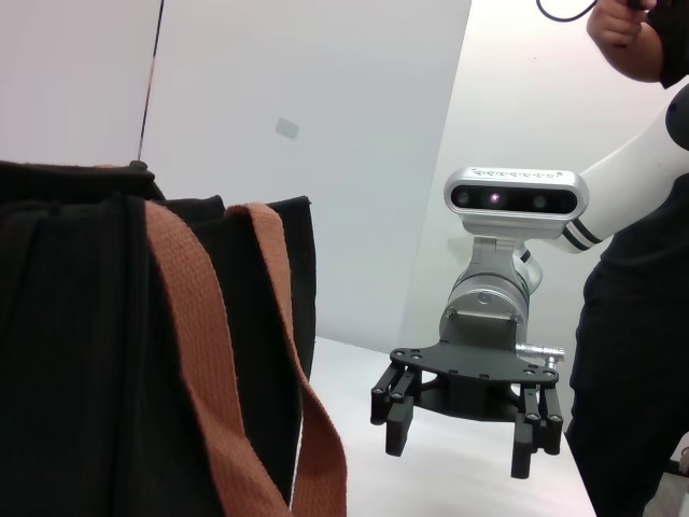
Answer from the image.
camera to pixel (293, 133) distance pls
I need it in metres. 0.921 meters
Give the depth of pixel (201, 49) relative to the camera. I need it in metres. 0.909 meters
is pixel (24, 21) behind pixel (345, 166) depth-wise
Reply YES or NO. NO
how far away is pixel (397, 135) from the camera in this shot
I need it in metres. 0.917 meters
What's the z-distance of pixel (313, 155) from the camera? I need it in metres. 0.924 meters
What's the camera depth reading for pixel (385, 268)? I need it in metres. 0.949 meters
